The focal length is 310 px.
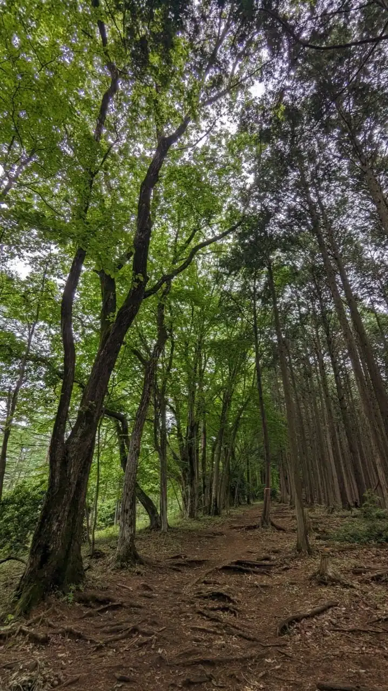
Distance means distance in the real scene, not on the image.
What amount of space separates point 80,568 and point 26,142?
7.93 metres

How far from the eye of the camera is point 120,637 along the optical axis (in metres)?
4.17

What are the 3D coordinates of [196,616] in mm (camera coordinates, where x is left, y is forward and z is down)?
(-48, 4918, 4343)

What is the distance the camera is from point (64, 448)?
19.7 feet

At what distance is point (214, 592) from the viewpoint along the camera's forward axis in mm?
5730

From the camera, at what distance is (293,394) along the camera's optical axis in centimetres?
2084

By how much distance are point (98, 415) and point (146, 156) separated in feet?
25.1

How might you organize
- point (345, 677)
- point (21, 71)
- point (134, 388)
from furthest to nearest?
point (134, 388) > point (21, 71) > point (345, 677)

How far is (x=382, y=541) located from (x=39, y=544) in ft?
27.4

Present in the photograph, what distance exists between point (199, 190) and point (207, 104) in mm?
2134

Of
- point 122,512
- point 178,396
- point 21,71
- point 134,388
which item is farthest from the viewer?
point 178,396

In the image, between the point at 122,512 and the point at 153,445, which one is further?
the point at 153,445

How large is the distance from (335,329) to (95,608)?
48.6 feet

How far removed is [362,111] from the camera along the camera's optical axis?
24.8 ft

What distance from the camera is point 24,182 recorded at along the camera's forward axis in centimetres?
643

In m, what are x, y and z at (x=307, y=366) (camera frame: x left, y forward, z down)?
(-6.93, 18.81, 1.26)

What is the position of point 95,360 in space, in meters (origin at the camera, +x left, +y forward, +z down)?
(2.19, 6.87, 0.34)

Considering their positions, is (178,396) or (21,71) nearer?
(21,71)

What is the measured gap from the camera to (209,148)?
32.4 feet

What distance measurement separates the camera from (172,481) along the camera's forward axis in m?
20.4

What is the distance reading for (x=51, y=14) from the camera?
19.9 feet

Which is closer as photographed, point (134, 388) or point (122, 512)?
point (122, 512)

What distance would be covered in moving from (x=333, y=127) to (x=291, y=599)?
10133mm
